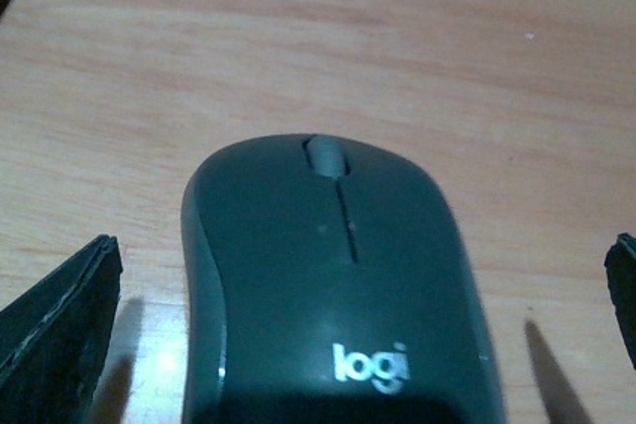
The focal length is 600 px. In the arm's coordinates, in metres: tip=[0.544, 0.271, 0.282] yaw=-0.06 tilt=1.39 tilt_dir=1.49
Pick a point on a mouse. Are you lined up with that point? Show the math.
Mouse: pixel (339, 315)
Spot straight below the gripper: (354, 265)
Offset right in the picture ≈ -0.003 m
Offset up in the picture ≈ -0.009 m
Picture right, in the arm's axes = (cos(yaw), sin(yaw)) = (cos(-0.06), sin(-0.06)) = (0.998, -0.060)
Picture up, in the arm's axes = (-sin(yaw), cos(yaw)) = (0.060, 0.998)
Move = offset right × picture right + offset up × picture up = -0.003 × (0.998, -0.060) + (-0.009) × (0.060, 0.998) = (-0.004, -0.009) m
Target = tip + move = (0.544, 0.271) + (-0.004, -0.009) = (0.540, 0.262) m
Distance to move = √((-0.004)² + (-0.009)²) = 0.010 m
Lined up (within 0.02 m)? 0.010 < 0.02, so yes
